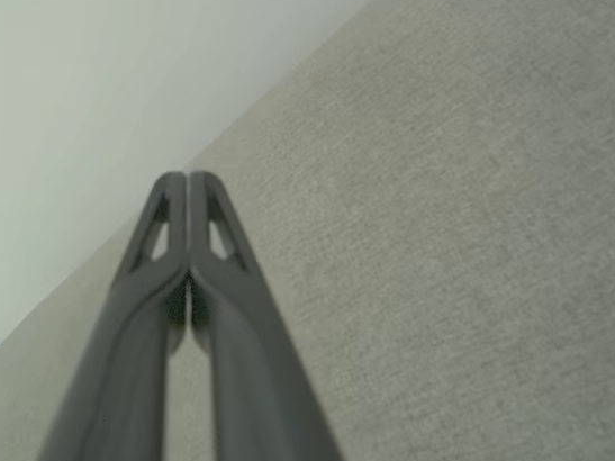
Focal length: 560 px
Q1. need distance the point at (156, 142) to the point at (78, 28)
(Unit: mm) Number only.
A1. 187

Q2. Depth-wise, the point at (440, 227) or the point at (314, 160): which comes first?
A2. point at (440, 227)

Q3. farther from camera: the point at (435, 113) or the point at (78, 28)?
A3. point at (78, 28)

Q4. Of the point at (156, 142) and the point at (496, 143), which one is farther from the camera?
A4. point at (156, 142)

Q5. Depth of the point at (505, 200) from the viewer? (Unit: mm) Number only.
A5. 243

